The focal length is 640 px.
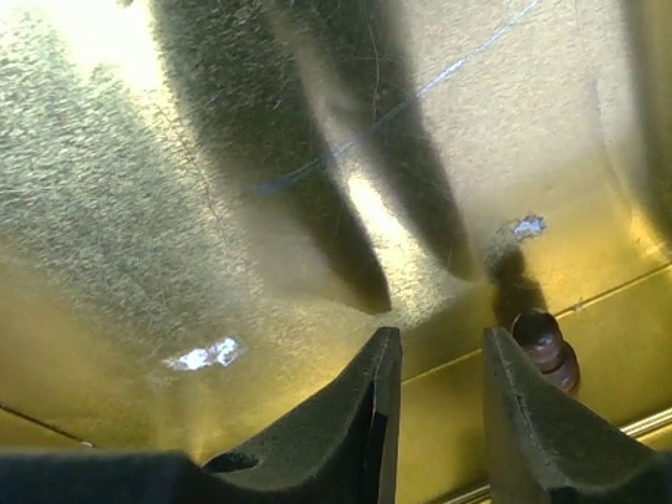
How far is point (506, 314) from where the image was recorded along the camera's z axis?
0.558 feet

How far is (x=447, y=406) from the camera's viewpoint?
0.173 meters

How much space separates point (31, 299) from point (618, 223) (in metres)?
0.128

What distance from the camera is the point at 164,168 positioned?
11.6 cm

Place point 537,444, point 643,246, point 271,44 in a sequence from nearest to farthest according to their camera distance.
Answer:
point 537,444
point 271,44
point 643,246

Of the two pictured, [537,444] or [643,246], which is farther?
[643,246]

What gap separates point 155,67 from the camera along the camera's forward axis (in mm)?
101

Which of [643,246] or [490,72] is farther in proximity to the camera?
[643,246]

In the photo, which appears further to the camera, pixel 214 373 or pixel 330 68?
pixel 214 373

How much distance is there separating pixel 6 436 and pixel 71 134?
8.9cm

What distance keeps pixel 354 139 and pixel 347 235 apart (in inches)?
0.99

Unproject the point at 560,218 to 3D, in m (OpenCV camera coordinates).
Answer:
(0.053, -0.008, 0.145)

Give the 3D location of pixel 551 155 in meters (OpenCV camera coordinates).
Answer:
(0.045, -0.020, 0.129)

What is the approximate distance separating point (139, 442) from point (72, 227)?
0.268 ft

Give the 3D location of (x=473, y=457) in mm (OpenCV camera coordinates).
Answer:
(36, 54, 162)

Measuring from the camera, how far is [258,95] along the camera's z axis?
0.108m

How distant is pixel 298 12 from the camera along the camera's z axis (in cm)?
9.8

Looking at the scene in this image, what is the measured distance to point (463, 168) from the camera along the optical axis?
128 mm

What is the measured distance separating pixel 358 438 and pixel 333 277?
61 millimetres

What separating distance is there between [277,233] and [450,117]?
0.135 feet

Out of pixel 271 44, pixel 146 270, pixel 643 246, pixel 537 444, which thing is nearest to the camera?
pixel 537 444

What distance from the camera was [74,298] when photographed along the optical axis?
0.442ft

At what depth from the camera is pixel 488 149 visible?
12.5 centimetres
